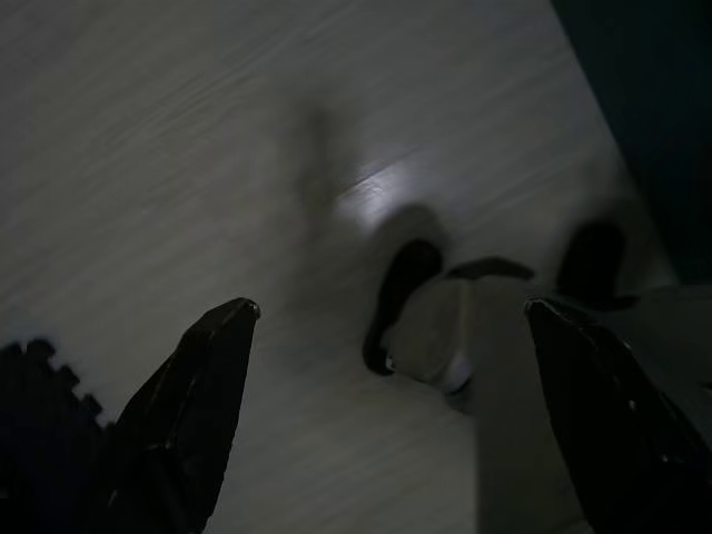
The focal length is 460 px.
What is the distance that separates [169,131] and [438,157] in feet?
1.20

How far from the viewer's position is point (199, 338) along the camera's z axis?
0.271 ft

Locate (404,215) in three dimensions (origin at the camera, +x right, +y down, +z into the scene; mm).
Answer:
(59, -67, 616)

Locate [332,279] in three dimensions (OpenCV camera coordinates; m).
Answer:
(-0.040, 0.022, 0.634)

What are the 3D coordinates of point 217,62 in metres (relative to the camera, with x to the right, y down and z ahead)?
(-0.185, -0.260, 0.581)

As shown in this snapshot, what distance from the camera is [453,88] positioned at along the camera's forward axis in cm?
58.5

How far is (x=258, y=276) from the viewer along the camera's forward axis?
63.5cm

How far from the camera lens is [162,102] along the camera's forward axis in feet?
1.97

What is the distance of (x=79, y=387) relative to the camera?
67.8 cm

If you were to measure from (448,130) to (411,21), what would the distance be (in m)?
0.14

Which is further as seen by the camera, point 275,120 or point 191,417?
point 275,120

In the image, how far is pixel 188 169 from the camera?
2.028 ft

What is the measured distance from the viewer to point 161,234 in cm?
63.2

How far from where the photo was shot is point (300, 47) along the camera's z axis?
0.57 metres

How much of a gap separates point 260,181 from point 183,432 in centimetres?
56.9

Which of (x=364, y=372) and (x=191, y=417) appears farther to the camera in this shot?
(x=364, y=372)

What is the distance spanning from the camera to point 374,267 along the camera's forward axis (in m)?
0.63

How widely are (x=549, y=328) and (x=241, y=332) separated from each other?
69mm

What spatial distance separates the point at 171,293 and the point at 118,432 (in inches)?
24.60

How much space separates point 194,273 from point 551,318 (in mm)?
606
